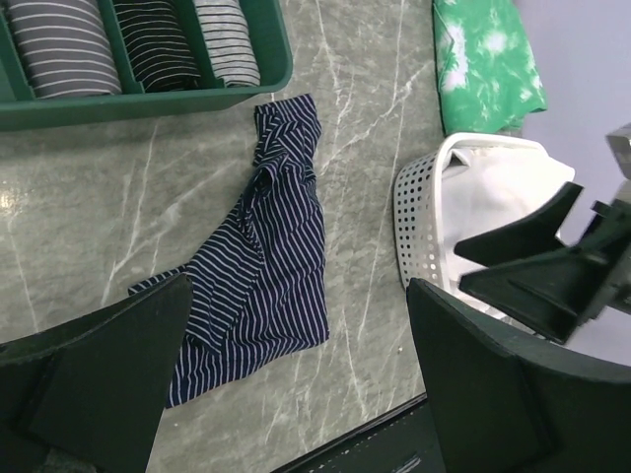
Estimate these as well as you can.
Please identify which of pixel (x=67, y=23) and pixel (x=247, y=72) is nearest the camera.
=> Pixel (x=67, y=23), by the look of it.
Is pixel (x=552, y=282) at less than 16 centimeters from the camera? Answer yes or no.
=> no
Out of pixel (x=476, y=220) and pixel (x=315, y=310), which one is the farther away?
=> Pixel (x=476, y=220) is deeper.
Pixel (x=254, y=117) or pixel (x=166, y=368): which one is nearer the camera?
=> That's pixel (x=166, y=368).
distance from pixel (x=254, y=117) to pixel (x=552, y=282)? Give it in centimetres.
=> Looks like 29.5 centimeters.
